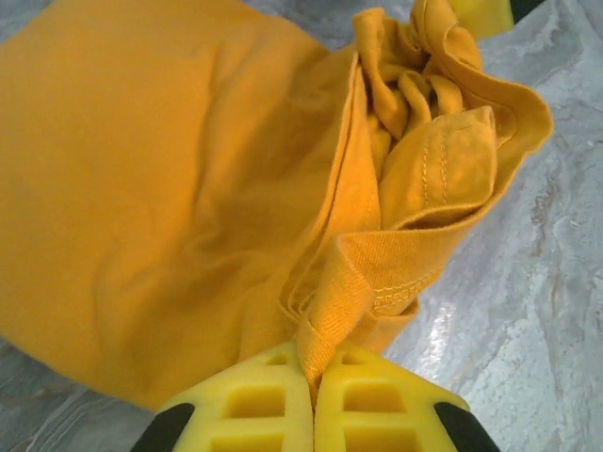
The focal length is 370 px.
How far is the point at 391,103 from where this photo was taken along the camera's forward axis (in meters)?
0.160

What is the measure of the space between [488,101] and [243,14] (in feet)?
0.585

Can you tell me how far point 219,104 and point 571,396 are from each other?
254 mm

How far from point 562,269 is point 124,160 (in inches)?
10.69

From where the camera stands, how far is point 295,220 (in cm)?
16.4

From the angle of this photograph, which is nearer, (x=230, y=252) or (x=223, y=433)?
(x=223, y=433)

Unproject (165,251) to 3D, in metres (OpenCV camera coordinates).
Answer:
(-0.063, 0.011, 0.165)

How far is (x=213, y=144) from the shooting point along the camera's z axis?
0.189 metres

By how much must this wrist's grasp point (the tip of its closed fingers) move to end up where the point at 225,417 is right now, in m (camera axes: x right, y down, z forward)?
(-0.015, -0.003, -0.032)

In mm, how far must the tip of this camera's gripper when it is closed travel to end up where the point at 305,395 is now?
28

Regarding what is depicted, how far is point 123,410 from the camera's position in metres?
0.155

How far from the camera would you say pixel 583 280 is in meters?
0.240

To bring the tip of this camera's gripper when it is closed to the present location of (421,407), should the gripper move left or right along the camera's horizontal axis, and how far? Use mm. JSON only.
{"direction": "right", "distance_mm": 18}

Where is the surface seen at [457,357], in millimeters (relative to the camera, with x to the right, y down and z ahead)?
(82, 71, 198)

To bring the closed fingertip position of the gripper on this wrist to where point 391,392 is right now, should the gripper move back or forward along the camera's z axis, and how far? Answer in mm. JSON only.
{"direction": "back", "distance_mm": 24}

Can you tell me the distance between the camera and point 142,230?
0.551 ft

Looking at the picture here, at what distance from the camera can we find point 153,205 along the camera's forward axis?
0.568 ft

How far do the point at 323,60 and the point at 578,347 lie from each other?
23.6cm

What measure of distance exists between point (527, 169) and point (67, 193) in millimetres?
296

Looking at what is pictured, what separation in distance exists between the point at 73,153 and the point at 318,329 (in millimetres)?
165

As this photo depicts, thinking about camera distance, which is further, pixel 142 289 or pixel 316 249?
pixel 142 289

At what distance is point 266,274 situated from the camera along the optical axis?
0.498 feet

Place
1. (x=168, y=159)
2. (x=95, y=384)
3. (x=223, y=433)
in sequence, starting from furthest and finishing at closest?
(x=168, y=159)
(x=95, y=384)
(x=223, y=433)

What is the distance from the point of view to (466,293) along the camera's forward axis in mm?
217

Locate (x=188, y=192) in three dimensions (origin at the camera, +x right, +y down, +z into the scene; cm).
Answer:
(-5.7, -1.6, 17.9)

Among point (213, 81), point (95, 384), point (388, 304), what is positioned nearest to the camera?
point (388, 304)

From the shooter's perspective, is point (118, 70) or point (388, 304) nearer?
point (388, 304)
